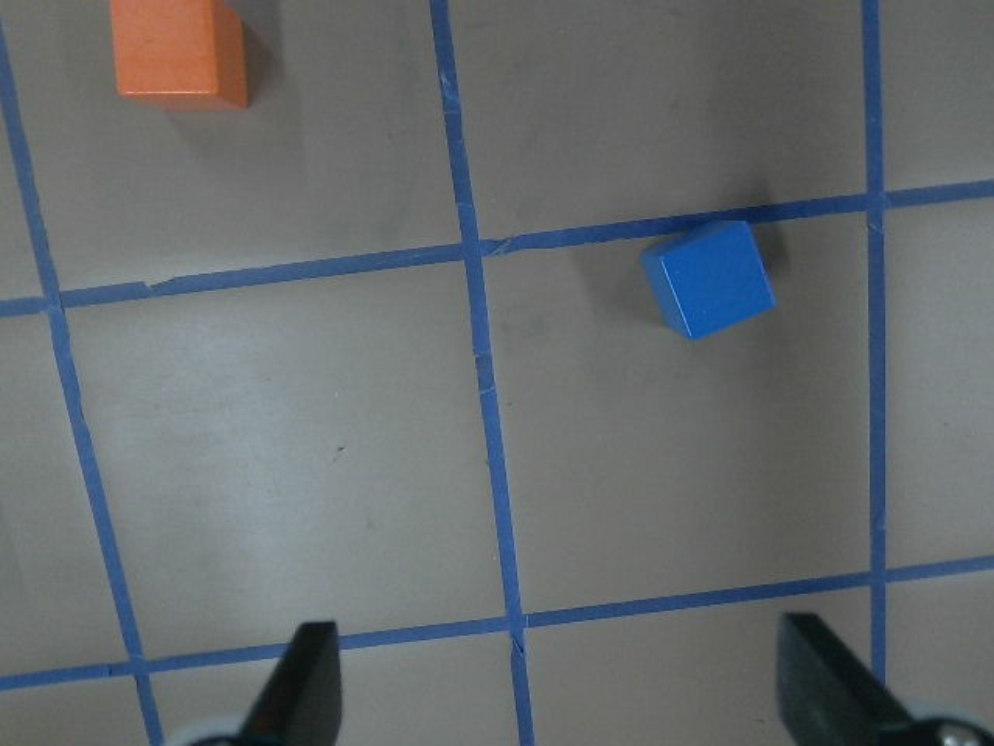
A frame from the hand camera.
How much reach is still needed along the approach axis to get level with the blue block at (709, 280)?
0.228 meters.
Am I to the right of the blue block at (709, 280), meaning I should slide left? (yes/no)
No.
Would you say the end effector should go up or down, in its camera view, to point directly at the blue block at (709, 280)?
Up.
